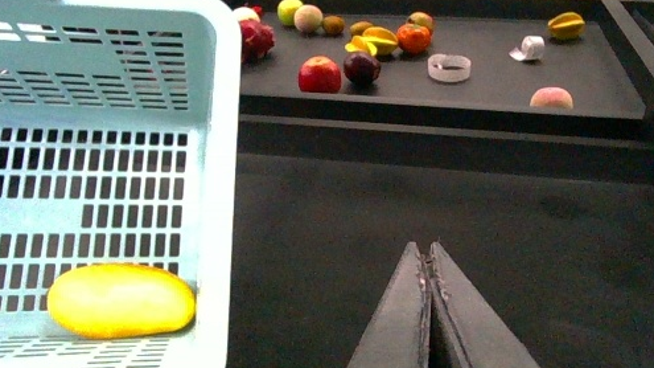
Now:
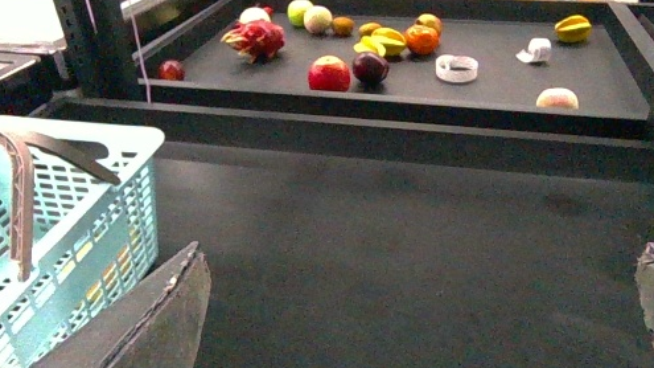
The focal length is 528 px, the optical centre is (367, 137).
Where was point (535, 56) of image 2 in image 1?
[528, 54]
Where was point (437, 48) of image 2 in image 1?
[429, 47]
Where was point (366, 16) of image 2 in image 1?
[357, 15]
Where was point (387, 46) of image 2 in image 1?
[379, 46]
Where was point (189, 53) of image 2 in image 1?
hidden
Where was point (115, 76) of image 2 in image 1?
hidden
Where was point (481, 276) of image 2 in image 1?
[476, 282]
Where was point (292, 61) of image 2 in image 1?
[282, 62]
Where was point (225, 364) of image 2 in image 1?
out of view
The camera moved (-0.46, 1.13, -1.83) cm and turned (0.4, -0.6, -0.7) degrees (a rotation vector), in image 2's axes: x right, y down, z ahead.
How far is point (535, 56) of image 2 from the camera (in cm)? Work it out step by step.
Same point in image 1: (528, 54)
Lens distortion: small
With the camera's turn undone = (528, 54) rotated by (-0.4, 0.6, 0.7) degrees = (535, 60)
Parallax in y = 60 - 56 = 4 px, too small to triangulate
Estimated depth ≈ 125.7 cm
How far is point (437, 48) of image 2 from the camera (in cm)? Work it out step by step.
Same point in image 1: (429, 47)
Lens distortion: small
With the camera's turn undone = (429, 47) rotated by (-0.4, 0.6, 0.7) degrees = (436, 51)
Parallax in y = 51 - 48 = 3 px, too small to triangulate
Estimated depth ≈ 136.3 cm
